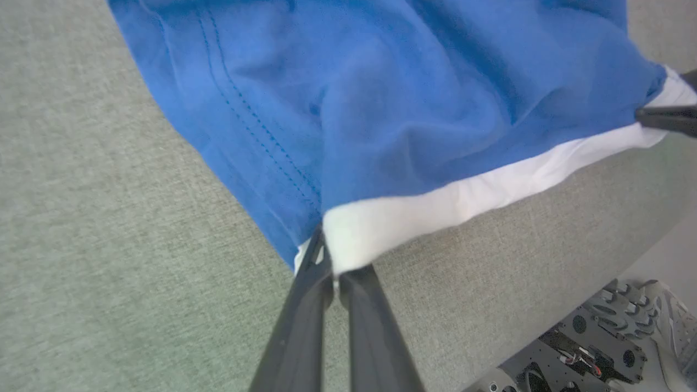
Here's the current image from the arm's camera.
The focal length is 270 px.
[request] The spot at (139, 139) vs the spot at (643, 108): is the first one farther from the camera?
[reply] no
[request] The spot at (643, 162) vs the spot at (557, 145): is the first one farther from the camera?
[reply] yes
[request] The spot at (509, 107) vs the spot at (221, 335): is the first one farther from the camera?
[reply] yes
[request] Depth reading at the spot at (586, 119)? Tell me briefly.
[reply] Looks like 0.144 m.
